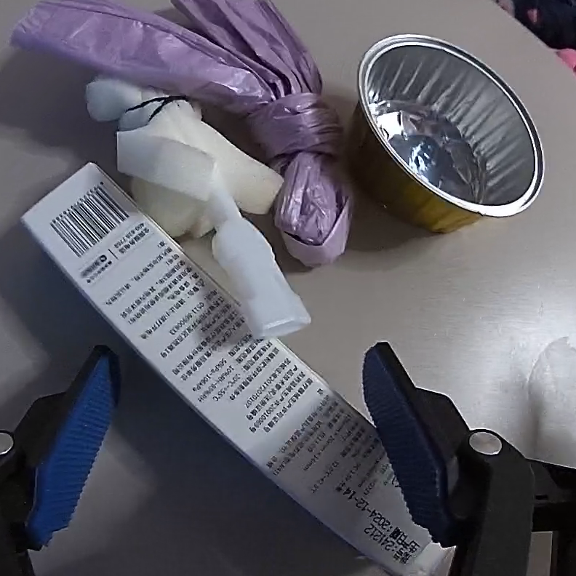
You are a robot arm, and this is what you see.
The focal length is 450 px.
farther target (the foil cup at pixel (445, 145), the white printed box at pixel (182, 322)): the foil cup
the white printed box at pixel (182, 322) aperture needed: 2.5 cm
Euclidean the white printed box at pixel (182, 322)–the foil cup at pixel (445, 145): 13.1 cm
